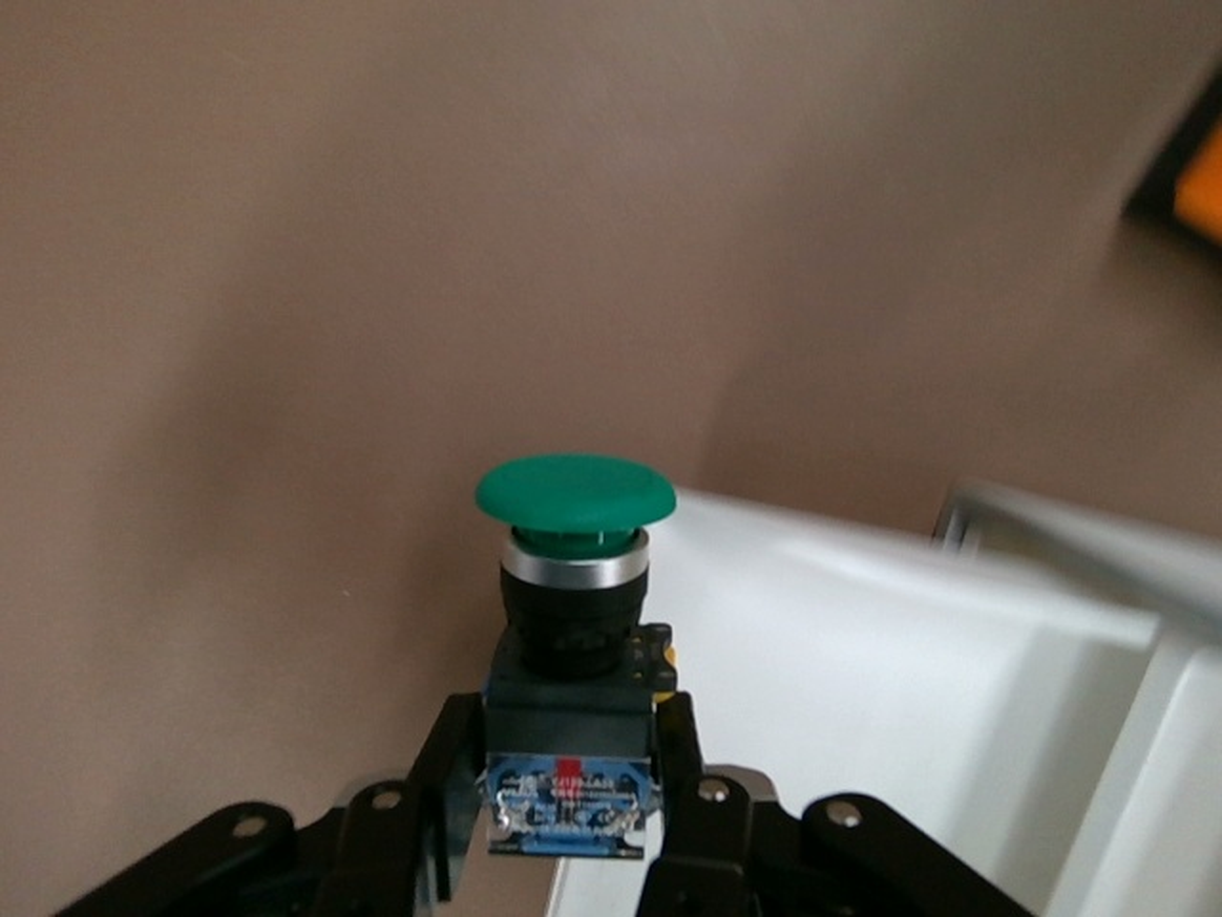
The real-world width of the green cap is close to 4 cm.
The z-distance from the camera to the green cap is 13 cm.
